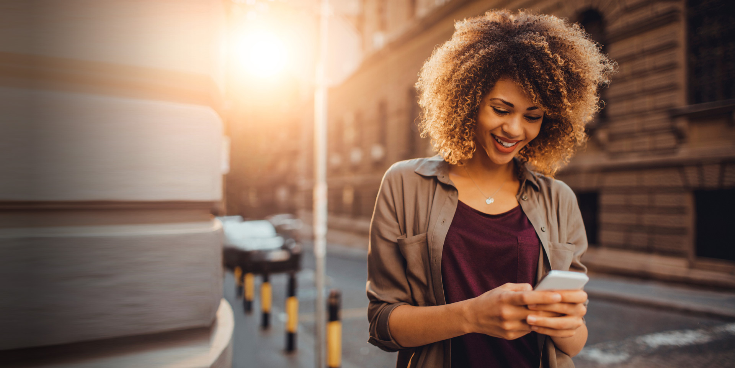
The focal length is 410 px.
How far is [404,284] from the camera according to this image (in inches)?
57.0

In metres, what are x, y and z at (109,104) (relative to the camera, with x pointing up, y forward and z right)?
(0.25, 1.27, -0.80)

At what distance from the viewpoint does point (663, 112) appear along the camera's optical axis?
938 centimetres

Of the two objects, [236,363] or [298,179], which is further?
[298,179]

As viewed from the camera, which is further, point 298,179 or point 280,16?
point 298,179

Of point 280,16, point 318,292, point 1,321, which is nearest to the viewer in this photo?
point 1,321

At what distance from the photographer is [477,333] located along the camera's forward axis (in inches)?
58.2

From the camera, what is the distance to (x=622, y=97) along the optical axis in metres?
10.2

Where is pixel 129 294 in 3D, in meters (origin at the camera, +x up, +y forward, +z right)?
(-0.34, 1.27, -0.74)

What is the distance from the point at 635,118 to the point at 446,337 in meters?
10.9

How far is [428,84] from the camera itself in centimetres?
181

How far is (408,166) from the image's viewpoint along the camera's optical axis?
5.29ft

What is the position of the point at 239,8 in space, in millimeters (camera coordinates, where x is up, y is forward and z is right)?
(1415, 3287, -1031)

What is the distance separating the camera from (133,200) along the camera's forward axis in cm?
130

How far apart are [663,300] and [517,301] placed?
8.55 meters

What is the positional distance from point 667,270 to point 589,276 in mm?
1819

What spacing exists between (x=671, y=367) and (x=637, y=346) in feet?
2.31

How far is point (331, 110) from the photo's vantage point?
25.8 metres

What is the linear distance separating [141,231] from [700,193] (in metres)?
11.1

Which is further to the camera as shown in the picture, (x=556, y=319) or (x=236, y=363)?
(x=236, y=363)

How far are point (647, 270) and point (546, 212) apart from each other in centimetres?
979

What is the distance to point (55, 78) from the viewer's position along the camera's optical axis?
122cm

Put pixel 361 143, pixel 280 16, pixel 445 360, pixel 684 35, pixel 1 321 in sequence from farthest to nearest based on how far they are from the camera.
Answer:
pixel 361 143
pixel 684 35
pixel 280 16
pixel 445 360
pixel 1 321
